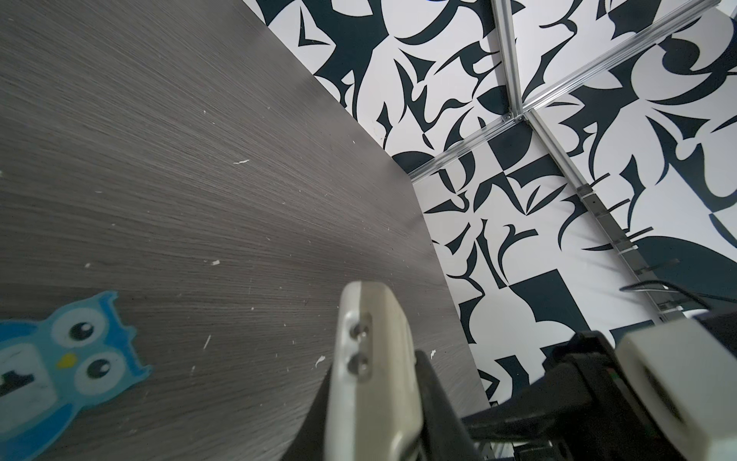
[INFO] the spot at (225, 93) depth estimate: 0.304 metres.
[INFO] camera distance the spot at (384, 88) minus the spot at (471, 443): 0.619 metres.
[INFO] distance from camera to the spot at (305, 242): 0.316 metres.
